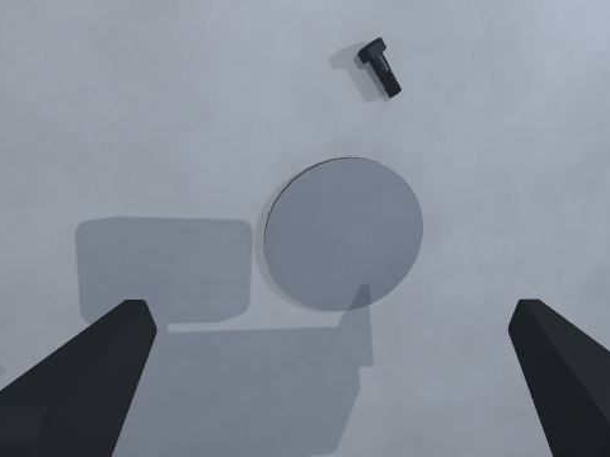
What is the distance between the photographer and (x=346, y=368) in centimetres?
25.7

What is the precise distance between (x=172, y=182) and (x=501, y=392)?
0.284m

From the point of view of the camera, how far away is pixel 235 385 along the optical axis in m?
0.246

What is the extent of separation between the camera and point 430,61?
19.8 centimetres

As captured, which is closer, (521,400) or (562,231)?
(562,231)

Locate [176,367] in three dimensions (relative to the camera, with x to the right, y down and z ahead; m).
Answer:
(-0.075, 0.082, 0.235)

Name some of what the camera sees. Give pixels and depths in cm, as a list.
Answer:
- coaster [343,234]: 21.9 cm
- bolt [380,65]: 18.5 cm

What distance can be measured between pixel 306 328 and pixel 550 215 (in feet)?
0.582

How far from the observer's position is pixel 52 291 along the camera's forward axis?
8.20 inches

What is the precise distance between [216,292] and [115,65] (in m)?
0.122

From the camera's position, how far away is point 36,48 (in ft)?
0.567

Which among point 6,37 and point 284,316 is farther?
point 284,316

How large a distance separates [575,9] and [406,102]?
0.358ft

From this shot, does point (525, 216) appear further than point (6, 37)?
Yes

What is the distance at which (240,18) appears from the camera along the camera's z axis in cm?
17.9

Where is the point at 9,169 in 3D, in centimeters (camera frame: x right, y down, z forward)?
(-13.1, -2.6, 18.7)

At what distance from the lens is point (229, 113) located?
0.192 m

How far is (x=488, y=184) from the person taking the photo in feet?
0.748
